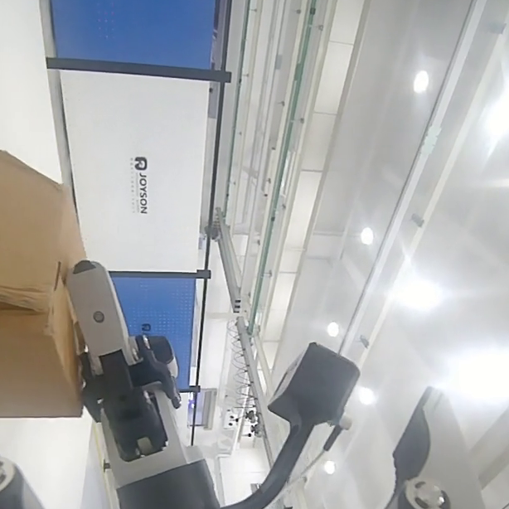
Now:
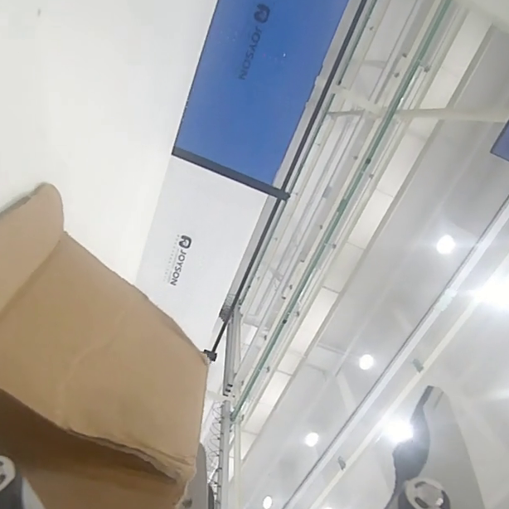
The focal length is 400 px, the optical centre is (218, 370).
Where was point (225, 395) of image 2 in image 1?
[237, 312]
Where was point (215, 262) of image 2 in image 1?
[180, 175]
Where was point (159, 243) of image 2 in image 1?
[113, 172]
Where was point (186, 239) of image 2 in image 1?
[141, 161]
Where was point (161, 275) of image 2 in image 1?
[127, 206]
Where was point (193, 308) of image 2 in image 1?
[173, 232]
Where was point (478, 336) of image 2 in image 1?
[475, 171]
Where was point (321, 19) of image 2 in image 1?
out of view
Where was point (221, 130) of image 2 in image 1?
[139, 26]
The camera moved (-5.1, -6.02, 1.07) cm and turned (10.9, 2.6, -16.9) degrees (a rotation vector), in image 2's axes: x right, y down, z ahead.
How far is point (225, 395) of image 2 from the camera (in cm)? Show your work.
In image 1: (237, 312)
Lens distortion: small
With the camera's turn undone = (237, 312) rotated by (-10.9, -2.6, 16.9) degrees = (224, 393)
Parallax in y = 393 - 395 = -2 px, too small to triangulate
Estimated depth ≈ 856.3 cm
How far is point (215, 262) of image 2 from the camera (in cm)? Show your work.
In image 1: (180, 175)
Lens distortion: small
With the camera's turn undone = (180, 175) rotated by (-10.9, -2.6, 16.9) degrees = (209, 256)
Parallax in x = 209 - 215 = -6 px, too small to triangulate
Estimated depth ≈ 302.5 cm
